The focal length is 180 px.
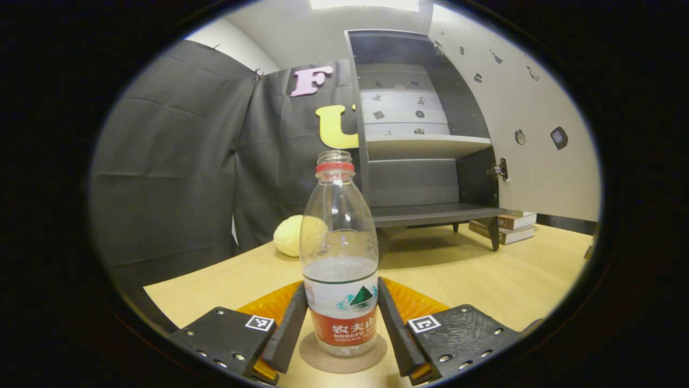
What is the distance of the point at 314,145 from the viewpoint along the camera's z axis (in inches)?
33.92

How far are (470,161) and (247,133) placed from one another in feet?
3.83

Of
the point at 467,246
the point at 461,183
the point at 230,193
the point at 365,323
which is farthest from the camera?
the point at 230,193

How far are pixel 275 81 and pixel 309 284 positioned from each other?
1440 mm

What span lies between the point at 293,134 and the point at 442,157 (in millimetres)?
763

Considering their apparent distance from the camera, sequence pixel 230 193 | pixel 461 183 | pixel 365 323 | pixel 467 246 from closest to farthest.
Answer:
pixel 365 323 < pixel 467 246 < pixel 461 183 < pixel 230 193

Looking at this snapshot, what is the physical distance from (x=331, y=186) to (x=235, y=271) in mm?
439

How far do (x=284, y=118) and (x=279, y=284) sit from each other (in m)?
0.97

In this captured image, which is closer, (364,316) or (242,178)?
(364,316)

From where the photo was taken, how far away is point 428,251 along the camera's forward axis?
0.47 m

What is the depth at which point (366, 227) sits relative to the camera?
0.11 m

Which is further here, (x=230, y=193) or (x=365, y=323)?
(x=230, y=193)

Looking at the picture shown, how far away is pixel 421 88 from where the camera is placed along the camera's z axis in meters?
0.63

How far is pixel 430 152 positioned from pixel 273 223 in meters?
0.86

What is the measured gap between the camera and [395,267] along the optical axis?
0.39 meters

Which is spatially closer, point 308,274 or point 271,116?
point 308,274

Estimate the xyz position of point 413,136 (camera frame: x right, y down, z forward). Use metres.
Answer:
(0.165, -0.163, 0.364)

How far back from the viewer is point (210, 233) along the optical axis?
678 mm

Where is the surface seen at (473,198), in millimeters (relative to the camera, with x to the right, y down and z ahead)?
(460, 6, 485)

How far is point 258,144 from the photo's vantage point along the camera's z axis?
2.908 feet

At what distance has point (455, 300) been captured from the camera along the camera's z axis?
0.659ft

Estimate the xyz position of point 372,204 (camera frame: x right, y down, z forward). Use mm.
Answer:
(111, 35, 661)

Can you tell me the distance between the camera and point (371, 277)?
0.10m
